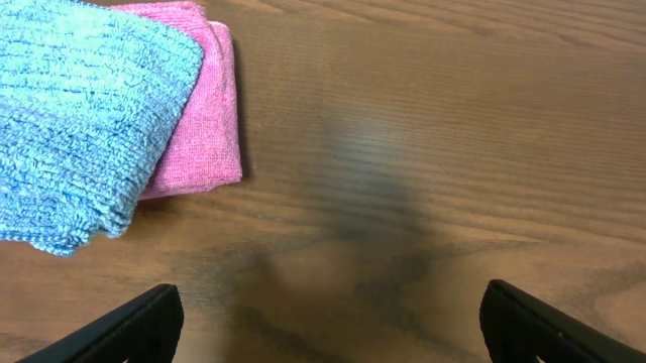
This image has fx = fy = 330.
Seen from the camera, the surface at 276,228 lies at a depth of 18.3 centimetres.
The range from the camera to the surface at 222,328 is 15.8 centimetres.
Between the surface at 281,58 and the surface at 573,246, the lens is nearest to the surface at 573,246.
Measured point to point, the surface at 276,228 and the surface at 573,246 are 17.6 centimetres apart.
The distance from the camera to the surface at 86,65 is 15.3 centimetres.
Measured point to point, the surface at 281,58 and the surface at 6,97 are 15.6 centimetres apart.
